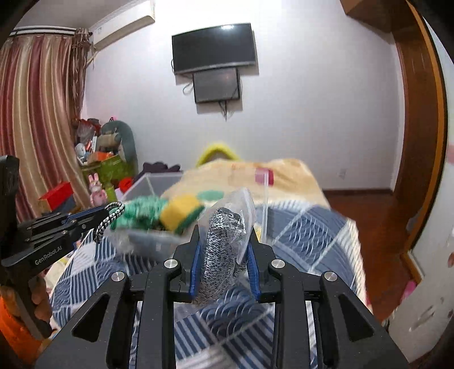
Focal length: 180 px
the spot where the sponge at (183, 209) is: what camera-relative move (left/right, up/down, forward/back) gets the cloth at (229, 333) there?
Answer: Left 5.2 centimetres, up 14.2 centimetres, forward 4.4 centimetres
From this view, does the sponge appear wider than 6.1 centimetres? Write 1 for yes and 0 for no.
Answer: 0
